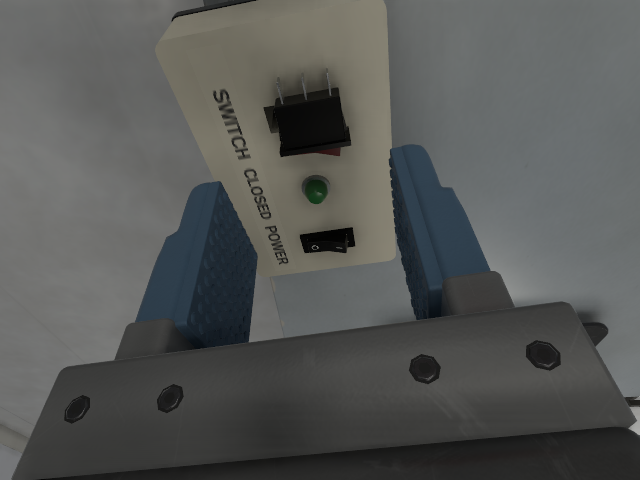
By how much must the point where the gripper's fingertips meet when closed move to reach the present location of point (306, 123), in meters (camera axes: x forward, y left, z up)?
(0.029, 0.004, 0.038)

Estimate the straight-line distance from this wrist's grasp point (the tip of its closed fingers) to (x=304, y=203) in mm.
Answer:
78

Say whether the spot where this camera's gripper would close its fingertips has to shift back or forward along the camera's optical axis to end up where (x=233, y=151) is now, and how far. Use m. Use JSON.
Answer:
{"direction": "forward", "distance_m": 0.052}

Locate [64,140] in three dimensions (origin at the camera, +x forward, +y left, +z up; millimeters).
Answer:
(1057, 706, 275)

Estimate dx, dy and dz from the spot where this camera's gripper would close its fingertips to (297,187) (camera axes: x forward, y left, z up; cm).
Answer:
(6.9, 1.0, 1.7)

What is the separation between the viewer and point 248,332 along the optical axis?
0.12m

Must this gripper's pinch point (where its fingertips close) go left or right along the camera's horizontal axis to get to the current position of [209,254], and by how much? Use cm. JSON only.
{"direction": "left", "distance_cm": 2.8}

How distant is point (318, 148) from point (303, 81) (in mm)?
28

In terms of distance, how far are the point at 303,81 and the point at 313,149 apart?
0.03 metres

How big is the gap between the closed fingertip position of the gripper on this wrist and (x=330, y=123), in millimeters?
49

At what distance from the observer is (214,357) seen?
69mm

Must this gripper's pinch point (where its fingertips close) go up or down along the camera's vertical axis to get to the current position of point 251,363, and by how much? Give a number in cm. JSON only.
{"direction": "down", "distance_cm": 3.2}

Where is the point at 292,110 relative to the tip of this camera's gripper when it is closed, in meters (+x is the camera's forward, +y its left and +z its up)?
(0.026, 0.010, 0.042)

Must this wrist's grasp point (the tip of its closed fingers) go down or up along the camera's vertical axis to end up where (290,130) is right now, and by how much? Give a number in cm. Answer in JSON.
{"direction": "up", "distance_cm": 3.6}

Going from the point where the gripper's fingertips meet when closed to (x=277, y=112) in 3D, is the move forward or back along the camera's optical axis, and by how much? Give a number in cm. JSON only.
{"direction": "forward", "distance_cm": 2.6}

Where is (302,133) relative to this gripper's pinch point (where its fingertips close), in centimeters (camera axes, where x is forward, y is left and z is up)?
(3.2, 0.6, 3.5)

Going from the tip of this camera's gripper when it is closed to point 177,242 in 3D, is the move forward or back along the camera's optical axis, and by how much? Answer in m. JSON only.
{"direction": "back", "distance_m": 0.028}

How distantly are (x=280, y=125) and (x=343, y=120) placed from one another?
1.05 inches

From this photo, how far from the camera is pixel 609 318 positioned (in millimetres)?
386

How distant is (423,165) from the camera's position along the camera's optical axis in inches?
4.11
